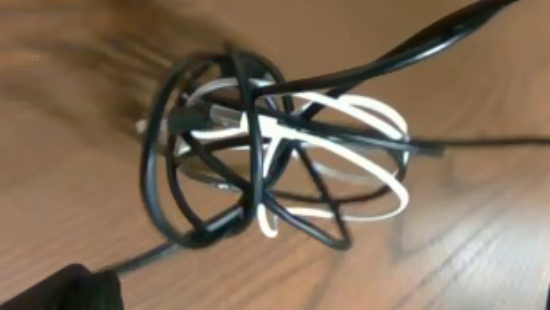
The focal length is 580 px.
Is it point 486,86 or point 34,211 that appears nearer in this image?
point 34,211

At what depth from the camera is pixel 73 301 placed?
97mm

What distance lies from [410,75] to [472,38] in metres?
0.123

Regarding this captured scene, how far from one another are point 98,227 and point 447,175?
0.309m

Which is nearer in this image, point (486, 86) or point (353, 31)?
point (353, 31)

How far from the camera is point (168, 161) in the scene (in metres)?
0.326

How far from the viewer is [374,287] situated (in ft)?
1.387

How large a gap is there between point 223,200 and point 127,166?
0.062m

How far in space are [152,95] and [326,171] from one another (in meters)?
0.136

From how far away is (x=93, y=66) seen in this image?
313 millimetres

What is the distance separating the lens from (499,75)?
586 millimetres

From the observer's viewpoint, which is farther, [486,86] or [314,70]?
[486,86]

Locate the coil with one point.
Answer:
[273, 152]

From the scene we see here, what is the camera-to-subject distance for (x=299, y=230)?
0.388m

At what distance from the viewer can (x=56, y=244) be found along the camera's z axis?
292 millimetres

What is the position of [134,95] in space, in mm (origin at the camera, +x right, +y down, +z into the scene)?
(-76, -33, 326)

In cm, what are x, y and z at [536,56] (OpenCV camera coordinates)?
(31.0, -11.6, 65.0)

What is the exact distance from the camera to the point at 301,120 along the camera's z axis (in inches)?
9.70
